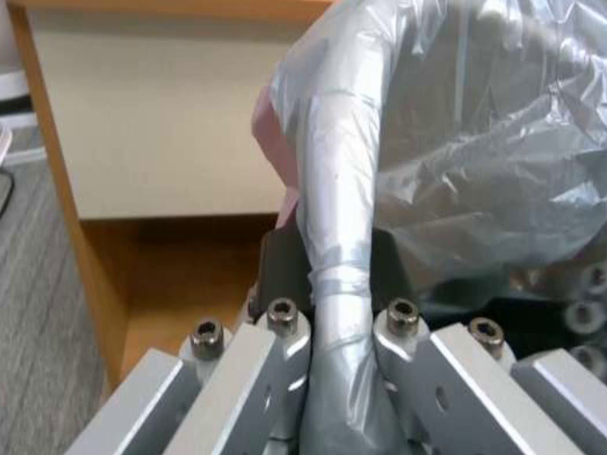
Which is nearest the camera out of the point at <200, 166> and the point at <206, 59>? point at <206, 59>
How far is the point at <51, 256> from me, looking through this camera? (in centimetres) Number only. 65.7
How far back from the lens is the point at <6, 227>? (in centimetres) Number only. 67.8
Quick one: the point at <95, 62> or the point at <226, 106>, which is farther out from the camera? point at <226, 106>
How much distance separates the camera from the point at <207, 104>? (in centimetres) Number only. 30.2
